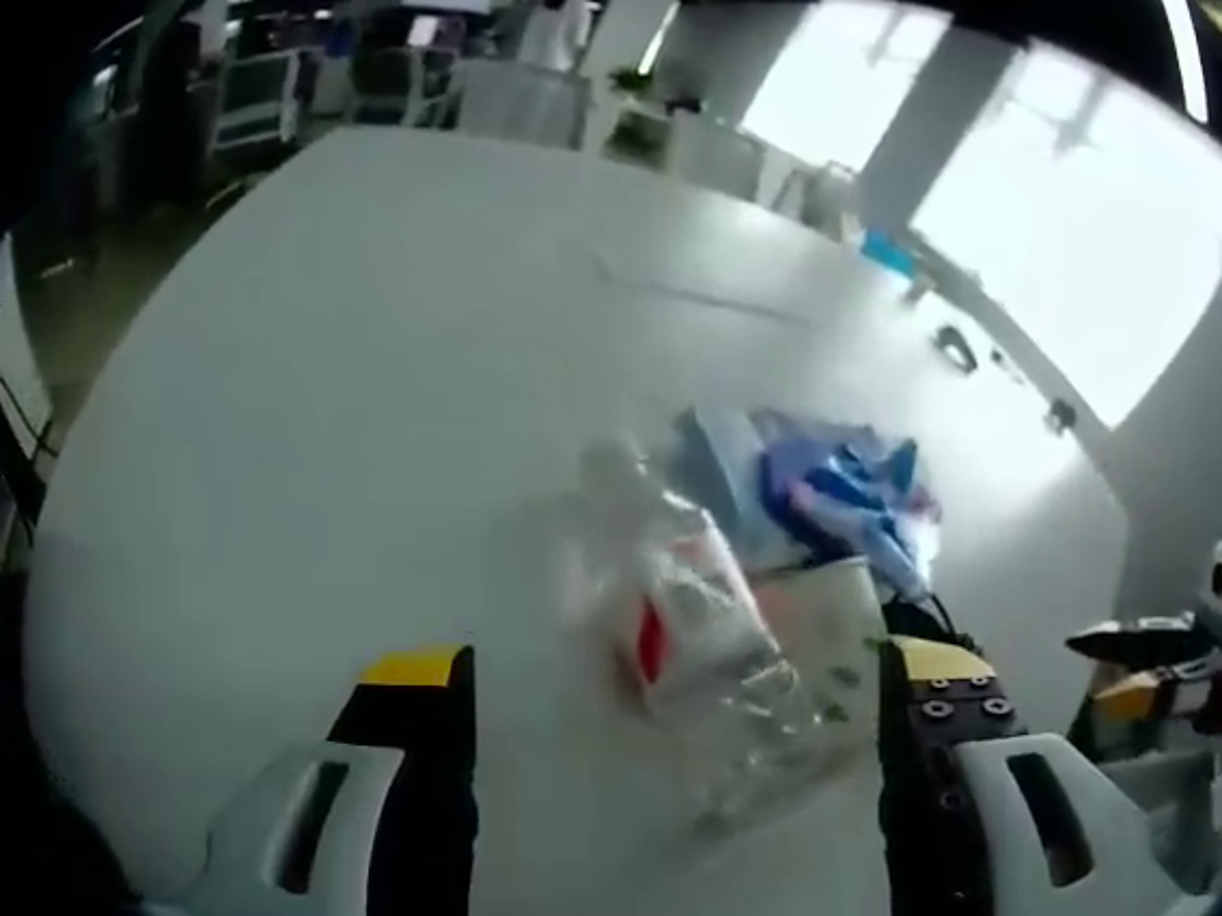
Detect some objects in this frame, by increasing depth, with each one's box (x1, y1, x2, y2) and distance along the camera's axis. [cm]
1. clear plastic bag: [582, 442, 825, 823]; 15.3 cm
2. blue plastic package: [677, 407, 940, 599]; 28.1 cm
3. office chair: [450, 58, 591, 151]; 102.8 cm
4. office chair: [666, 112, 765, 200]; 133.7 cm
5. green potted plant: [610, 67, 653, 97]; 255.9 cm

